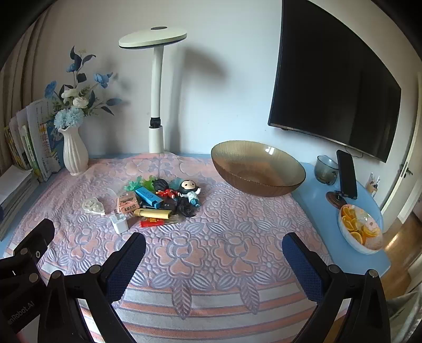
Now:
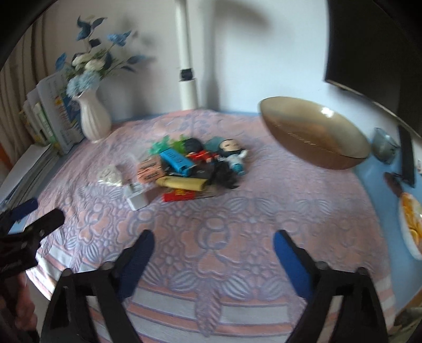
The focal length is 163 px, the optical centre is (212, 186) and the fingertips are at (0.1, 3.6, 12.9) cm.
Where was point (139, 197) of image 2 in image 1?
[123, 223]
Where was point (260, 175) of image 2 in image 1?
[212, 206]
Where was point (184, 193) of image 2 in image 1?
[156, 221]
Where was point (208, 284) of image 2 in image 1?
[179, 281]
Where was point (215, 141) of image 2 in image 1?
[177, 181]
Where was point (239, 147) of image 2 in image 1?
[195, 186]
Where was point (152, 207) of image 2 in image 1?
[132, 231]
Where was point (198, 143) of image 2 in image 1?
[164, 183]
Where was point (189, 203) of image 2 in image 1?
[159, 228]
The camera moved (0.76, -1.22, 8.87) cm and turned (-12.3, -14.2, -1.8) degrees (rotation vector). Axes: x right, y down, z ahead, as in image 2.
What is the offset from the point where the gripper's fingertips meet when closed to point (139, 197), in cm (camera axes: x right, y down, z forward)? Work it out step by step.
Match in image 1: (123, 223)
Lens distortion: too large to triangulate
Depth ~ 21.2 cm
Right of the camera ~ -10.2 cm
Down from the camera ~ 1.6 cm
Offset = (right, down, depth) - fingertips = (-10.2, 1.6, 21.2) - (0.1, 3.6, 12.9) = (-10.3, -2.0, 8.3) cm
Is that point where the fingertips would close? no
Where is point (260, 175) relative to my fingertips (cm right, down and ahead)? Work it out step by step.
Match in image 1: (212, 206)
Lens distortion: small
With the camera's turn undone = (212, 206) rotated by (12.3, 14.2, 1.8) degrees = (253, 171)
Shift in x = 253 - 260 = -7 px, too small to triangulate
Depth ~ 25.8 cm
Right of the camera ~ 7.9 cm
Down from the camera ~ -1.7 cm
Offset = (right, down, depth) - fingertips = (7.9, -1.7, 25.8) - (0.1, 3.6, 12.9) = (7.8, -5.3, 12.9) cm
Is that point where the fingertips would close? no
